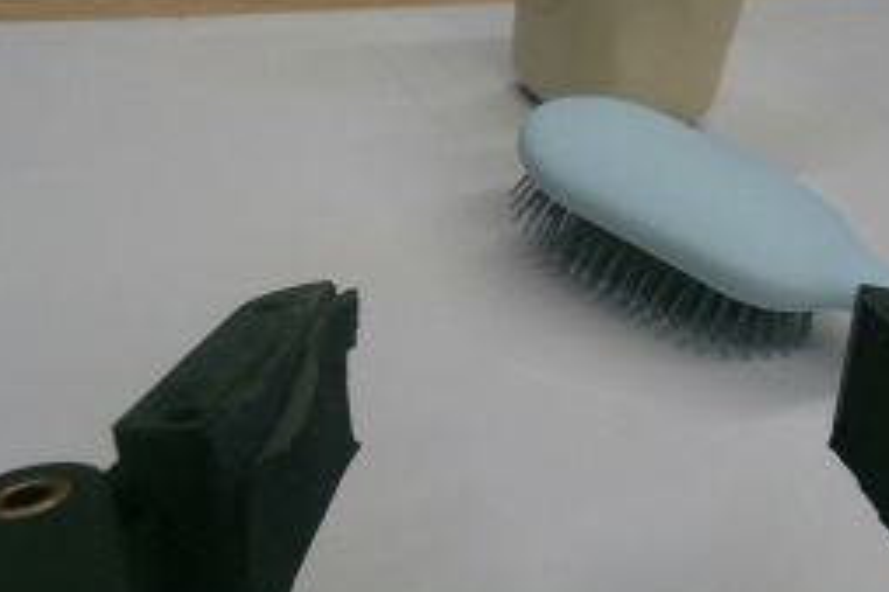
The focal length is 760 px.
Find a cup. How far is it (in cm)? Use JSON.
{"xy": [628, 36], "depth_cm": 30.4}
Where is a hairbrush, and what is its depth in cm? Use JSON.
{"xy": [726, 229], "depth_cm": 22.6}
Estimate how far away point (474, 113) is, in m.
0.346
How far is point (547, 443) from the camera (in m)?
0.206
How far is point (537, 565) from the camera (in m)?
0.177
